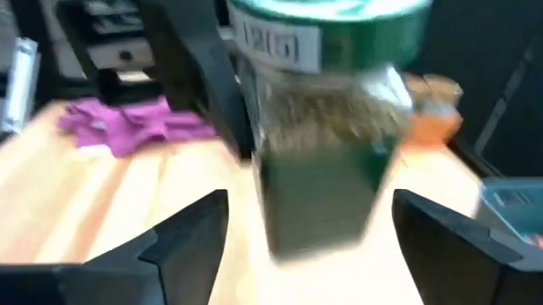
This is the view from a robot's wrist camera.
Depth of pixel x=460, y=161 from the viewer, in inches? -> 20.7
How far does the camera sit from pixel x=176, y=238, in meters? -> 0.069
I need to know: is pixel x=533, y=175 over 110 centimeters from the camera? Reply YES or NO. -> YES.
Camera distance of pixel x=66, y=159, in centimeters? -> 43.2
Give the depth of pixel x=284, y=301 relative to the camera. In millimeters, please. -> 286
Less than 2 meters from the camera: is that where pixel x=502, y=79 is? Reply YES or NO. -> YES.
